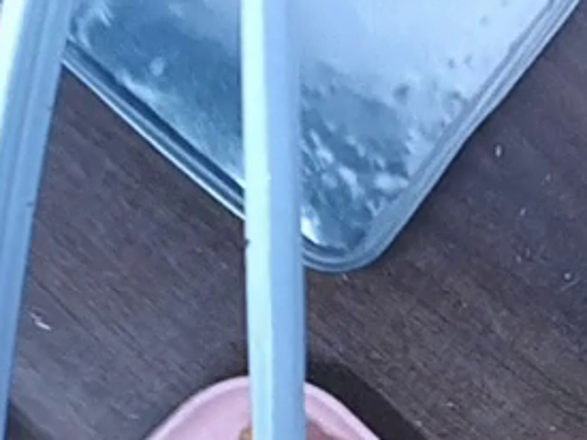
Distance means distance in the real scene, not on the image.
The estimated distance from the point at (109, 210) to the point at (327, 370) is 8.8 centimeters.
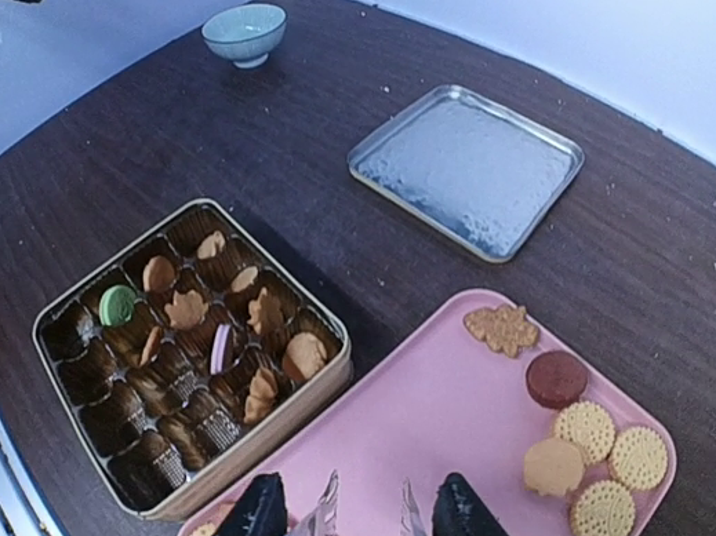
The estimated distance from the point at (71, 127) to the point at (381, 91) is 41.0 centimeters.
